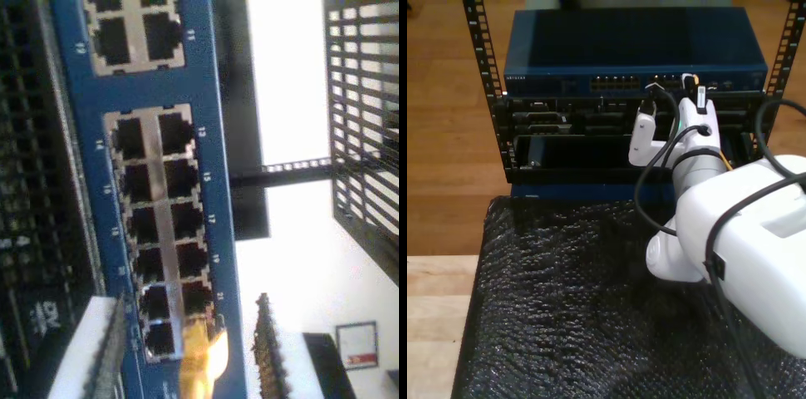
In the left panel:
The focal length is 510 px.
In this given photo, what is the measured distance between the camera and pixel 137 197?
157 mm

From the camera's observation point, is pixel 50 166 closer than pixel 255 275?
Yes

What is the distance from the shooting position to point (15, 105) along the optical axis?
0.136 m

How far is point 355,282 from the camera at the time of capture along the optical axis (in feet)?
6.876

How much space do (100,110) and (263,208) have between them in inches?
73.85

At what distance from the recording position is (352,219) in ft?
1.696

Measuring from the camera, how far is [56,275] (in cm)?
15.1

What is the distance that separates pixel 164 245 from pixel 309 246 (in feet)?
6.380

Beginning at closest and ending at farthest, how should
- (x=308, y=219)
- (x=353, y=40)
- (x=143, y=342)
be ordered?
(x=143, y=342) < (x=353, y=40) < (x=308, y=219)

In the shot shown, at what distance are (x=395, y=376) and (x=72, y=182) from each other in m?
2.326

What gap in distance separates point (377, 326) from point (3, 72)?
87.71 inches

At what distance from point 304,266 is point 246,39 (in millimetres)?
917

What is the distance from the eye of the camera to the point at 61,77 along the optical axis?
0.140m

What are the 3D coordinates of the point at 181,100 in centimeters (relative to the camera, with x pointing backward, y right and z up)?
(-14.8, -0.5, 2.9)

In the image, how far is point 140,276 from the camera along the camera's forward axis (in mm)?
165

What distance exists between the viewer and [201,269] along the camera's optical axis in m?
0.165

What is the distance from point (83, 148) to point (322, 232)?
1.968 meters

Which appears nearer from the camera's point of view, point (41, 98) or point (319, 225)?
point (41, 98)

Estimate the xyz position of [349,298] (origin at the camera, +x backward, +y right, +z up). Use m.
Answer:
(-2.104, 0.618, -0.406)

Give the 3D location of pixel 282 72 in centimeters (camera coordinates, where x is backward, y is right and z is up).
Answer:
(-192.3, 31.3, 48.3)

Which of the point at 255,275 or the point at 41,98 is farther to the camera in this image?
the point at 255,275

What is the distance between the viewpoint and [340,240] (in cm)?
205.4

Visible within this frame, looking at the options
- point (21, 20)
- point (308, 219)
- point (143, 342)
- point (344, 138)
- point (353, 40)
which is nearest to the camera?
point (21, 20)
